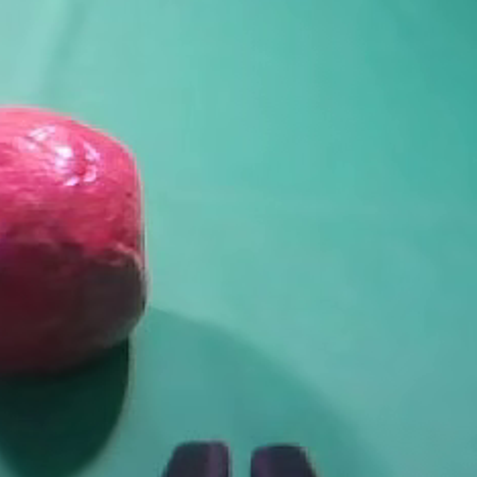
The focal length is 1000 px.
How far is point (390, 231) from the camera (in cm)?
38.9
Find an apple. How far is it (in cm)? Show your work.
Location: (17, 241)
Opposite edges: (21, 109), (21, 374)
Apparent span = 374 - 109 = 265 px
Real span ≈ 7.7 cm
Distance from the camera = focal length × real span / apparent span = 1000 × 7.7 / 265 = 29.1 cm
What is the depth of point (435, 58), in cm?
50.5
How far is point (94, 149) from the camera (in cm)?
28.9
